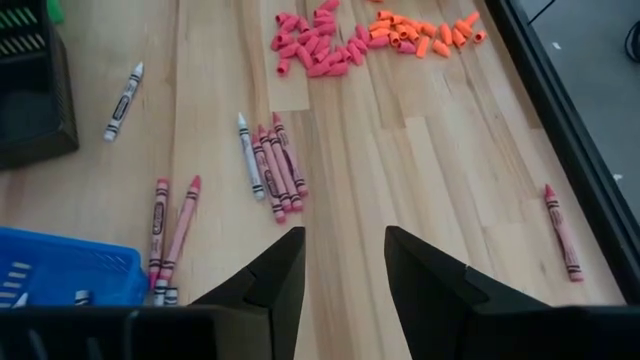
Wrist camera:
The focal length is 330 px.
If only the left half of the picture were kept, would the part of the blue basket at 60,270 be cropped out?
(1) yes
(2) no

(2) no

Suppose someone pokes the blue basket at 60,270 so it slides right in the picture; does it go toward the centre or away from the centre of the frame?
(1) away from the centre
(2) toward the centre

(2) toward the centre

